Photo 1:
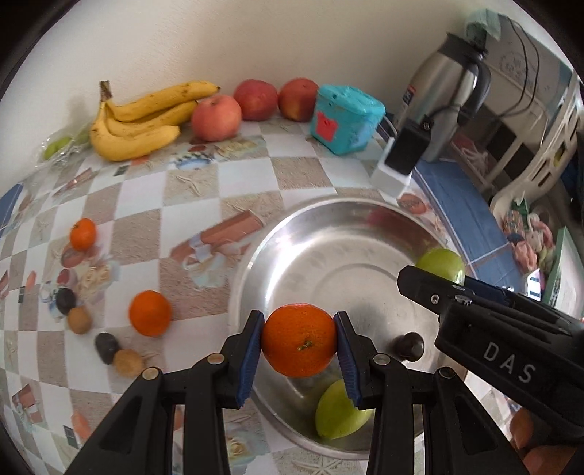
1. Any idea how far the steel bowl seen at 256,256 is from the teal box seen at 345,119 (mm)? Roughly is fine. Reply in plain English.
Just about 203 millimeters.
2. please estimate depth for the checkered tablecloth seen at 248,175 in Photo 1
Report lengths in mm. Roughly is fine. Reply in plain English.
242 millimeters.
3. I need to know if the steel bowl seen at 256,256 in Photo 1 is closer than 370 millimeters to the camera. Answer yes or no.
Yes.
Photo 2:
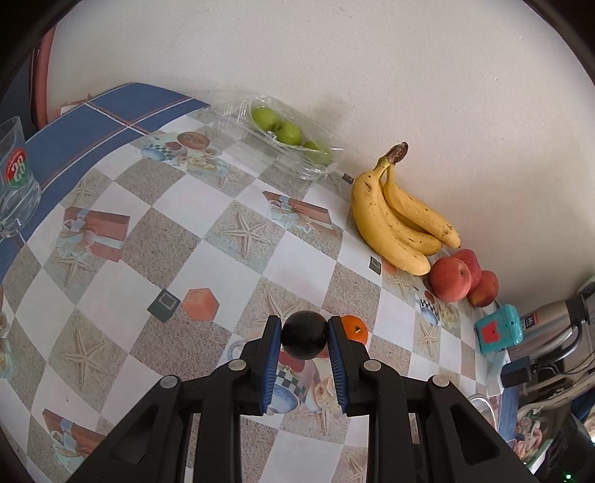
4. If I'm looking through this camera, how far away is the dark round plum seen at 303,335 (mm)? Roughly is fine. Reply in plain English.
Somewhere near 109 millimeters.
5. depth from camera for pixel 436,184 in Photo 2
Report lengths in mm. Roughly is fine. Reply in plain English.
The depth is 332 millimeters.
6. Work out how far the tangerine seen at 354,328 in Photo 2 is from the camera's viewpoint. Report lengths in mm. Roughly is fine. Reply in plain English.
I'd estimate 189 millimeters.
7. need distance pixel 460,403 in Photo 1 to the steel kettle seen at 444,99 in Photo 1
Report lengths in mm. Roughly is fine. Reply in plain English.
Close to 422 millimeters.
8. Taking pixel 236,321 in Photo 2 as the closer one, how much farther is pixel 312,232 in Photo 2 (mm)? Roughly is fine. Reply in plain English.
I'd say 81 millimeters.
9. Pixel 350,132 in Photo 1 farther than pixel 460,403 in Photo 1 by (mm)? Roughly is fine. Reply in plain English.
203 millimeters farther.
